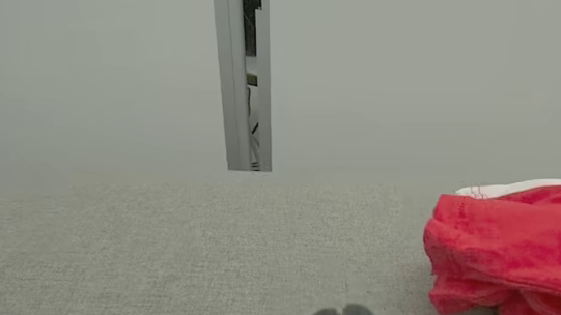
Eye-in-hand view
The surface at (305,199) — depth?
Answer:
421 millimeters
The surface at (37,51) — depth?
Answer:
771 millimeters
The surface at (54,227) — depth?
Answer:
361 millimeters
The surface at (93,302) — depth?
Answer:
278 millimeters
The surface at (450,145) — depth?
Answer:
780 millimeters
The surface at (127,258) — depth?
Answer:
321 millimeters
